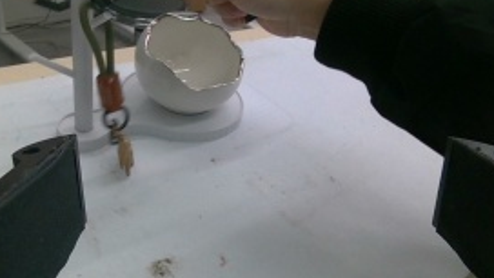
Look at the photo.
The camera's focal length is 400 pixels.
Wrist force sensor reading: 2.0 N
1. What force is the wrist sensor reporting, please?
2.0 N
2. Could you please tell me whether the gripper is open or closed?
The gripper is open.
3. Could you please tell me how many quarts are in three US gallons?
There are 12 quarts in three US gallons.
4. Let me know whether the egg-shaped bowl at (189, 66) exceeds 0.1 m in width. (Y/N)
Y.
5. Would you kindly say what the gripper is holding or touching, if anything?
The gripper isn't holding or touching anything.
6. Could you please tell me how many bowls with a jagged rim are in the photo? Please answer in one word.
One
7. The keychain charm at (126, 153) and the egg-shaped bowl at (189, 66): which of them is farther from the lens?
The egg-shaped bowl is the more distant one.
